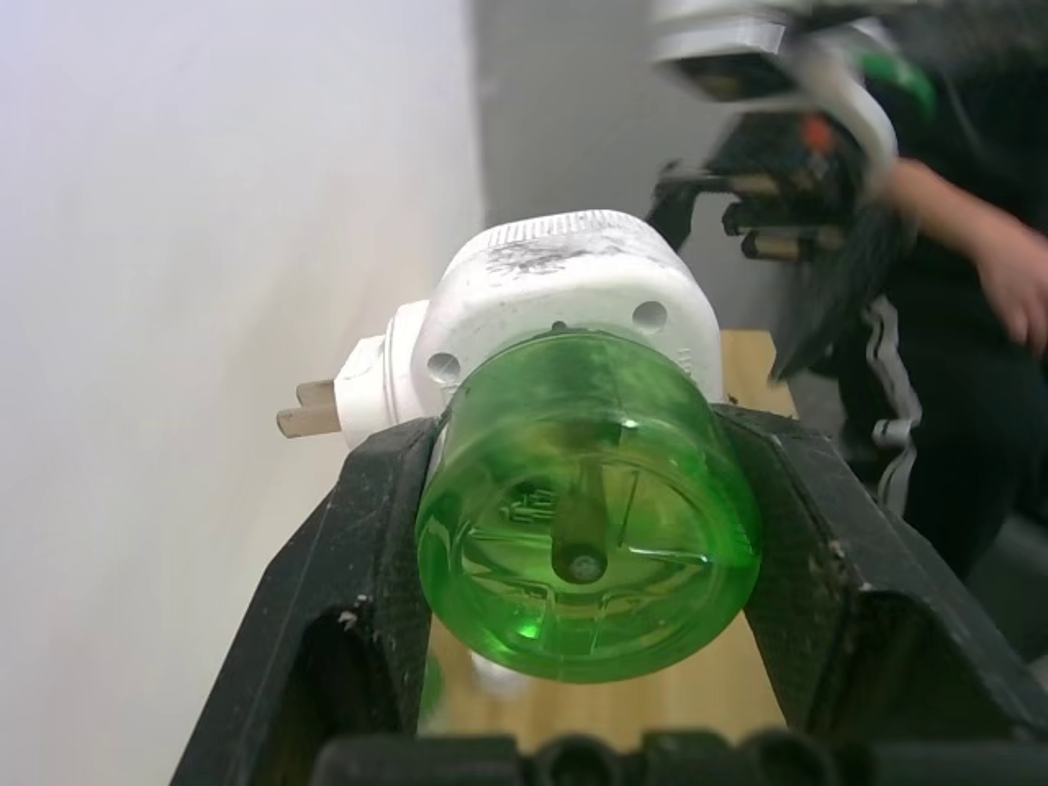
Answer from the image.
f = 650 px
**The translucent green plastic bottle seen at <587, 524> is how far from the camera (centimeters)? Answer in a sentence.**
The estimated depth of the translucent green plastic bottle seen at <587, 524> from the camera is 7.7 cm.

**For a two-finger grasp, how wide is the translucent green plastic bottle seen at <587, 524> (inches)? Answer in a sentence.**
The translucent green plastic bottle seen at <587, 524> measures 1.6 in across.

